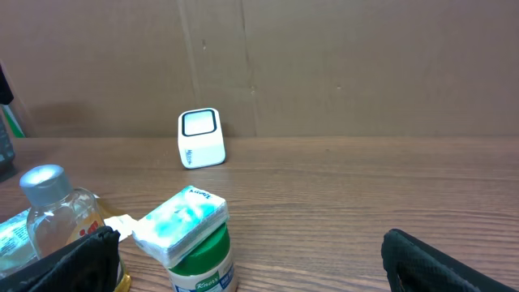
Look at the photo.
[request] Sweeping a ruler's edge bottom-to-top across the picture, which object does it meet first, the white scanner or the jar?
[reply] the jar
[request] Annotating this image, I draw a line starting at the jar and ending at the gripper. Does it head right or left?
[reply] right
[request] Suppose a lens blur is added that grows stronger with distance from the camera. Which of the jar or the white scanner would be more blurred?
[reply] the white scanner
